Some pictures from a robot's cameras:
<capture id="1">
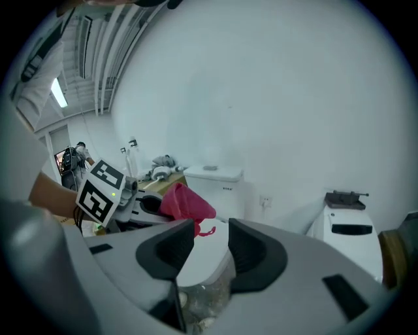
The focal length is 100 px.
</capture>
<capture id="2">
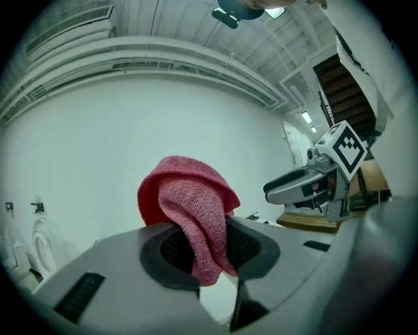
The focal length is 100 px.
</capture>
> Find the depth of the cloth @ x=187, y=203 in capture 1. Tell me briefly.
It's about 7.4 inches away.
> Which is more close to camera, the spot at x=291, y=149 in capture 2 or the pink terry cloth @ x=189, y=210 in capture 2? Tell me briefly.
The pink terry cloth @ x=189, y=210 in capture 2 is nearer.
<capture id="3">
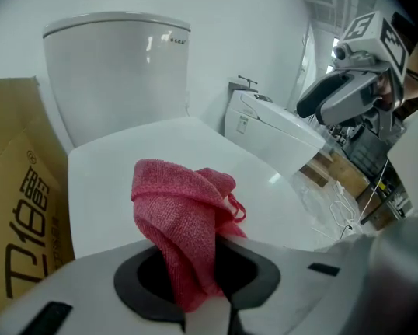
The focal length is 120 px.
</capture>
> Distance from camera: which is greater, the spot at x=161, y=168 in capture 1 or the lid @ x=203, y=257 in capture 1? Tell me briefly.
I'd go with the spot at x=161, y=168 in capture 1.
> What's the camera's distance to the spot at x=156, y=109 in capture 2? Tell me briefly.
The camera is 35.2 inches from the spot at x=156, y=109 in capture 2.
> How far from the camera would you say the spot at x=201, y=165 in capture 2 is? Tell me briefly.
3.6 inches or so.
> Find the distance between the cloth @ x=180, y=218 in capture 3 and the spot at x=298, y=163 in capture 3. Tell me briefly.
approx 32.7 inches
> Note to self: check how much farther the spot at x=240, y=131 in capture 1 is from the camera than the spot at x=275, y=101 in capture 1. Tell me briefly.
That's about 6.6 inches.
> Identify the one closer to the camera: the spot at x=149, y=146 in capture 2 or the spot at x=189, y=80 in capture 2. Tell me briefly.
I'd say the spot at x=149, y=146 in capture 2.
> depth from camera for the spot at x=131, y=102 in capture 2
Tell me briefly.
Looks like 30.6 inches.
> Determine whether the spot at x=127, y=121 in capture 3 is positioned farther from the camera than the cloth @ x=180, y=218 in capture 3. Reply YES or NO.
YES
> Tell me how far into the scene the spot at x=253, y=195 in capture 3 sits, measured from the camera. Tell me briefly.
Somewhere near 7.5 inches.
